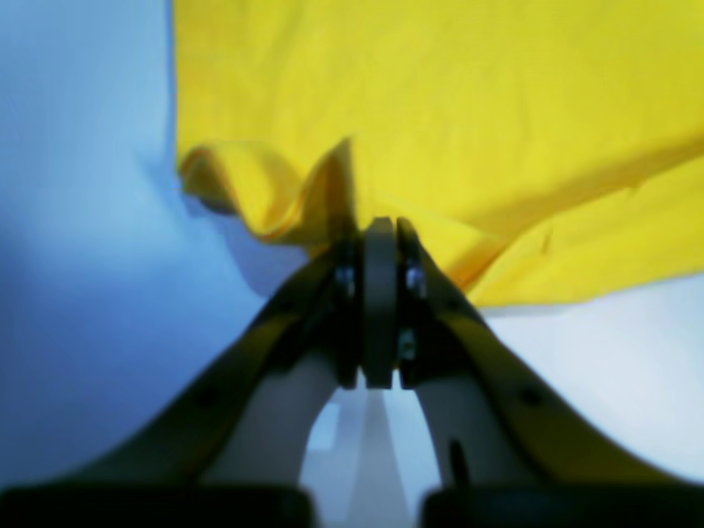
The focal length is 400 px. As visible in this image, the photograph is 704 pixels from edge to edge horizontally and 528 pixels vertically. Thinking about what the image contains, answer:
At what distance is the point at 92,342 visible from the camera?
0.505 feet

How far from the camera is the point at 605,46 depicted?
7.04 inches

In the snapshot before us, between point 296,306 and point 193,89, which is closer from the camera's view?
point 296,306

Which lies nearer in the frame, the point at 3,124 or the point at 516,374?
the point at 516,374

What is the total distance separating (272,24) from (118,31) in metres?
0.063

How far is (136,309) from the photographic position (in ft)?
0.505

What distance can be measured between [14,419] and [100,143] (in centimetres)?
11.0

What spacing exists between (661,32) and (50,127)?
10.69 inches

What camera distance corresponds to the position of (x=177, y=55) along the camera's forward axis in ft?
0.558

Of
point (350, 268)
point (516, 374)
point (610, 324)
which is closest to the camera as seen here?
point (516, 374)

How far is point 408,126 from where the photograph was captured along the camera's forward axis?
175 millimetres

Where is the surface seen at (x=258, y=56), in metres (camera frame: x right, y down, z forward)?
(-0.040, -0.089, 0.174)

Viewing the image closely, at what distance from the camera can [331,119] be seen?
17.6 centimetres

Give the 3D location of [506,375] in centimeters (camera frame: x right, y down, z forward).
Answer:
(2.6, 1.9, 6.6)

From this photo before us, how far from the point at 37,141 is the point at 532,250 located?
20.2cm

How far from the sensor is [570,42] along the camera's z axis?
7.05 inches

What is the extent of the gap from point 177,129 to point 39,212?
62 millimetres

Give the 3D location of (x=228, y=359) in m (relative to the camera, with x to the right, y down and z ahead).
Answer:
(-0.022, 0.017, 0.072)

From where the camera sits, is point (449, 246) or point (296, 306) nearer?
point (296, 306)

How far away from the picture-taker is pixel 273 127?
171 millimetres

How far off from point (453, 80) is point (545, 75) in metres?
0.043

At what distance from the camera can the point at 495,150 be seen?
0.564ft

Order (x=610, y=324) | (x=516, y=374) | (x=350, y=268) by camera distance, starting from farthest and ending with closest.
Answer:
(x=610, y=324) > (x=350, y=268) > (x=516, y=374)
